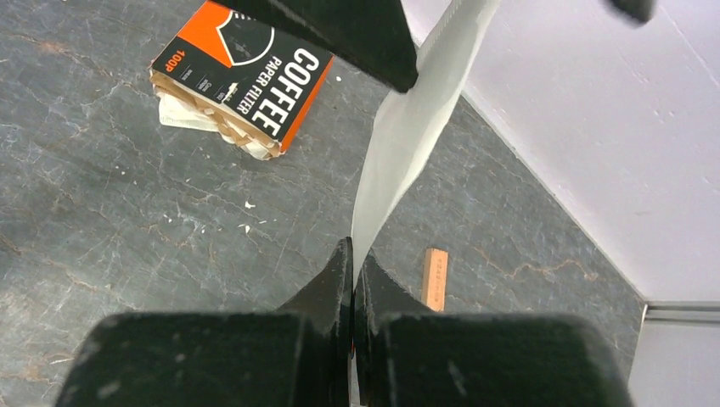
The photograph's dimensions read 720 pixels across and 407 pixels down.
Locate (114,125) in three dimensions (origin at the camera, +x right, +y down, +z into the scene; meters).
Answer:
(-0.233, -0.076, 0.347)

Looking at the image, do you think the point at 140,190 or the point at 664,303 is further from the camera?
the point at 664,303

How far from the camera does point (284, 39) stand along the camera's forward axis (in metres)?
0.385

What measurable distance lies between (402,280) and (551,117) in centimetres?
32.6

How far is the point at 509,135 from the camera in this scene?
1.893ft

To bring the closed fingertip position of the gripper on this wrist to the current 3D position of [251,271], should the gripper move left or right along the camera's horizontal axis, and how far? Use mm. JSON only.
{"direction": "left", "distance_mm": 106}

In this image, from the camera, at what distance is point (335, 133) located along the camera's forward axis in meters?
0.447

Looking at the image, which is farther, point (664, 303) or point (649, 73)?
point (664, 303)

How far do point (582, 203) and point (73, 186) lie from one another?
676 mm

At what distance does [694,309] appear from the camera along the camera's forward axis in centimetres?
60.0

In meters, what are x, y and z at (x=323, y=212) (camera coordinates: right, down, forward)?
(-0.039, 0.009, 0.417)

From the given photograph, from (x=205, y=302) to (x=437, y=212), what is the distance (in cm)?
29.8

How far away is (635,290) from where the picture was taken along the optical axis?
63.1 centimetres

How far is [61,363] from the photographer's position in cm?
29.1

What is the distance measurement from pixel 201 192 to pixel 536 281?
0.465 m

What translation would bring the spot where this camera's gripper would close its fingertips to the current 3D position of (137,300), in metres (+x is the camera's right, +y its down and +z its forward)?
(-0.194, 0.068, 0.173)

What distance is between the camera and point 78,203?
1.052 feet

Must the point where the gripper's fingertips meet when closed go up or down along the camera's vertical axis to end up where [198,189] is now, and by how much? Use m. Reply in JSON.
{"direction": "up", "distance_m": 0.032}

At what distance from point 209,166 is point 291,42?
0.157 meters

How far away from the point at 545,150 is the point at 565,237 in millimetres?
144

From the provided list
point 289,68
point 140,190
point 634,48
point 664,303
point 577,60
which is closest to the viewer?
point 140,190

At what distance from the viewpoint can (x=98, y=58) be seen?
0.354m

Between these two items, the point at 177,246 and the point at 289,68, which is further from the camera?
the point at 289,68

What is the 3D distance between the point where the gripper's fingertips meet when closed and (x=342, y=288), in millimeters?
56

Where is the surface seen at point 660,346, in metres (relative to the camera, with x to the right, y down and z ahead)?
(0.505, 0.237, 0.607)

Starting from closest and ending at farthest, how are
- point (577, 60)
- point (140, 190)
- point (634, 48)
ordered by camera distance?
point (140, 190), point (634, 48), point (577, 60)

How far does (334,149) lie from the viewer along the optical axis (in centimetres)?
44.2
